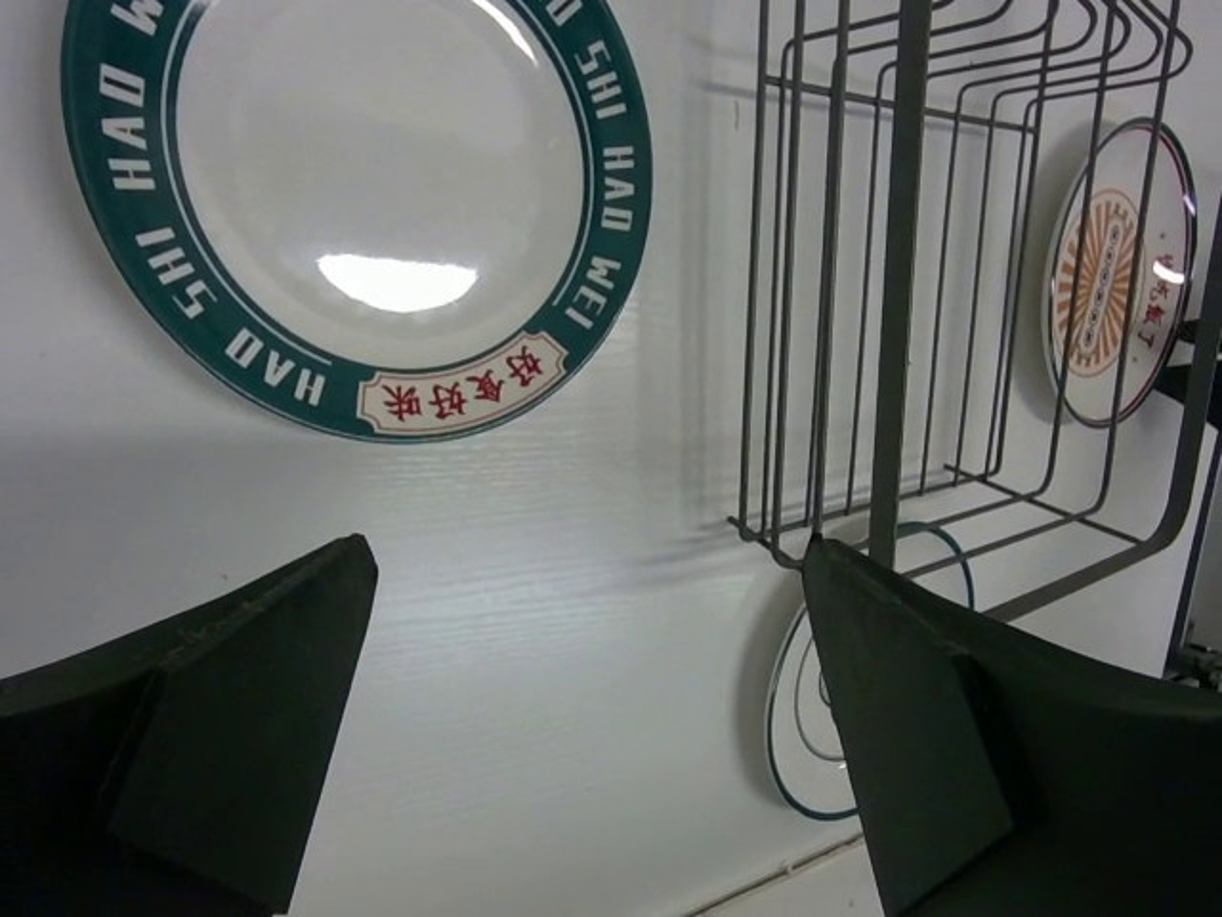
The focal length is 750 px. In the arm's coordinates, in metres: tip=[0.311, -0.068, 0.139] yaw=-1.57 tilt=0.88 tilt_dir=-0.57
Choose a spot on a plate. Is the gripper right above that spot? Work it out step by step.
Plate: pixel (375, 205)
Where the gripper would land: (384, 460)
Gap right in the image ~ 0.000 m
Gap up in the image ~ 0.085 m
Image right, in the arm's axes = (cos(yaw), sin(yaw)) = (cos(-1.57), sin(-1.57)) = (0.001, -1.000)
Image up, in the arm's axes = (-sin(yaw), cos(yaw)) = (1.000, 0.001)
Move = gap right * image right + gap up * image up = 0.000 * (0.001, -1.000) + 0.085 * (1.000, 0.001) = (0.085, 0.000) m
Goal = tip + move = (0.311, -0.068) + (0.085, 0.000) = (0.396, -0.068) m
Distance to move = sqrt(0.085**2 + 0.000**2) = 0.085 m
Lined up (within 0.02 m)? 0.085 >= 0.02, so no
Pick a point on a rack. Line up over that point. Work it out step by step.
Rack: pixel (888, 314)
Where the gripper would land: (384, 460)
Gap right in the image ~ 0.130 m
Gap up in the image ~ 0.049 m
Image right, in the arm's axes = (cos(yaw), sin(yaw)) = (cos(-1.57), sin(-1.57)) = (0.001, -1.000)
Image up, in the arm's axes = (-sin(yaw), cos(yaw)) = (1.000, 0.001)
Move = gap right * image right + gap up * image up = 0.130 * (0.001, -1.000) + 0.049 * (1.000, 0.001) = (0.049, -0.130) m
Goal = tip + move = (0.311, -0.068) + (0.049, -0.130) = (0.360, -0.198) m
Distance to move = sqrt(0.049**2 + (-0.130)**2) = 0.139 m
Lined up before moving (within 0.02 m)? 0.139 >= 0.02, so no
